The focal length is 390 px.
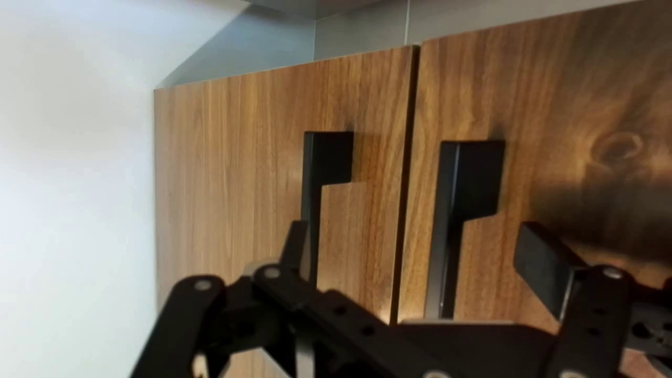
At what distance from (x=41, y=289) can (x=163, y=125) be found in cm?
34.4

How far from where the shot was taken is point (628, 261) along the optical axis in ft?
0.473

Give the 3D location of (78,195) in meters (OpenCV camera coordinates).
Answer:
(-0.446, 0.009, 0.660)

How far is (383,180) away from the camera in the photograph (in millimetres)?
241

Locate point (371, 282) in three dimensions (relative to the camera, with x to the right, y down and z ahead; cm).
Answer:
(2.2, 6.1, 25.5)

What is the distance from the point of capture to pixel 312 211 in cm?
25.2

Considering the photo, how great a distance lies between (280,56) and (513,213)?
2.561ft

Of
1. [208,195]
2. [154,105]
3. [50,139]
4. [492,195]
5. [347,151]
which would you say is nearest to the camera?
[492,195]

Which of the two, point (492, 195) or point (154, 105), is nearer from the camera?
point (492, 195)

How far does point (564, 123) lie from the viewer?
0.520ft

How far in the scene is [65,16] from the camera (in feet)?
2.006

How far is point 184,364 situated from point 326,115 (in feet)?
0.740

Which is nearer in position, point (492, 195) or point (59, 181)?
point (492, 195)

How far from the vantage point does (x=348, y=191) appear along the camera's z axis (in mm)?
268

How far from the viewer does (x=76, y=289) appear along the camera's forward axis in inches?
26.83

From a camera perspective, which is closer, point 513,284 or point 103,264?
point 513,284

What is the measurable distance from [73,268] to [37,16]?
412mm

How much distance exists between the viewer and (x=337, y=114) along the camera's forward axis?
27.5 centimetres

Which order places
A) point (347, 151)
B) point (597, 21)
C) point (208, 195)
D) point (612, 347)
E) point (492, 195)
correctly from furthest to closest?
point (208, 195) → point (347, 151) → point (492, 195) → point (597, 21) → point (612, 347)

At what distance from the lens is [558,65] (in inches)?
6.26

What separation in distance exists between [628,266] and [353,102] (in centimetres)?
17.6

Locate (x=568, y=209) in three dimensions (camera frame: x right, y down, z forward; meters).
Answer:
(0.095, 0.008, 0.159)

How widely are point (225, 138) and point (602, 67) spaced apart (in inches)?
14.70
